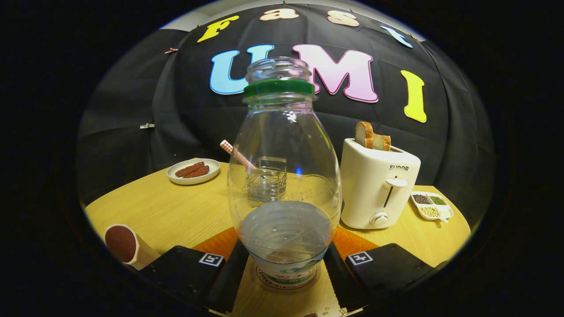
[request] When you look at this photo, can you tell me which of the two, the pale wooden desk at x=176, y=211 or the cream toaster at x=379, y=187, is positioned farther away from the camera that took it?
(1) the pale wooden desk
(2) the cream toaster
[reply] 1
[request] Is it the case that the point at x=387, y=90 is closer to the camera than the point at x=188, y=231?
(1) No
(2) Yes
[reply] 1
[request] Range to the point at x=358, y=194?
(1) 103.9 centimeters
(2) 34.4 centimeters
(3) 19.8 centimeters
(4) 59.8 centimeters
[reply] 3
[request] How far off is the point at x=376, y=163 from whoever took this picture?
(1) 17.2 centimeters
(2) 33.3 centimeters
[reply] 1
